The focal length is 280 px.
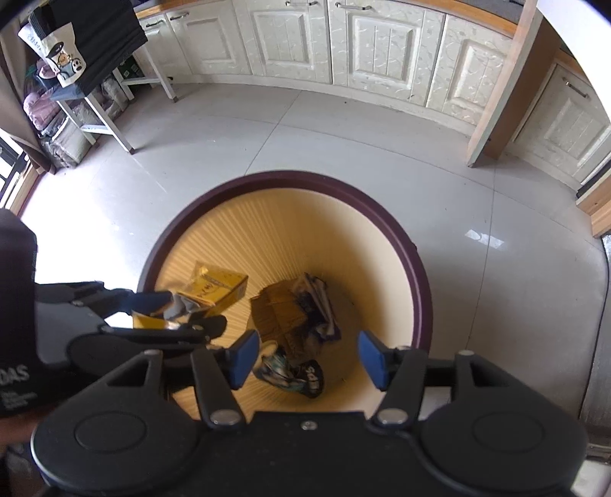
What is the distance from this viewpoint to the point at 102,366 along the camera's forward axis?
9.8cm

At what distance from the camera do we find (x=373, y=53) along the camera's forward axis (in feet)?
2.390

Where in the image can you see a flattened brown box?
(277, 314)

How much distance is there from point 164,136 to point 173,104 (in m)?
0.240

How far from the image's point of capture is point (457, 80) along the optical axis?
685mm

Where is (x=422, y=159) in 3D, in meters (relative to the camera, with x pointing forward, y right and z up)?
(0.855, 0.369, 0.355)

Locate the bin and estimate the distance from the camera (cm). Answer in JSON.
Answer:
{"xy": [418, 268], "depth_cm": 21.2}

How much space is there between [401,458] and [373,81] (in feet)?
3.530

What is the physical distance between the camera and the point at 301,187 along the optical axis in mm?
255

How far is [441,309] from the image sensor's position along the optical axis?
0.699m

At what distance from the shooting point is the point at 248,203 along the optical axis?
274mm

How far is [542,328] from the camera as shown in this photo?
2.099 ft

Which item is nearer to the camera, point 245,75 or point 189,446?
point 189,446

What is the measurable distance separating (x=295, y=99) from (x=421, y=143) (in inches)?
20.60

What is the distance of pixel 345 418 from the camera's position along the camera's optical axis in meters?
0.058

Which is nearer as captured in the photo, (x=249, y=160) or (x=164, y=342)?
(x=164, y=342)

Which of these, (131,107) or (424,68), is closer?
(424,68)

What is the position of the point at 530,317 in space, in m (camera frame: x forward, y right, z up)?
(0.657, 0.651, -0.155)

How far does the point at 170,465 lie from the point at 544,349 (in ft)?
3.137

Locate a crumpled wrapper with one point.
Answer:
(319, 306)
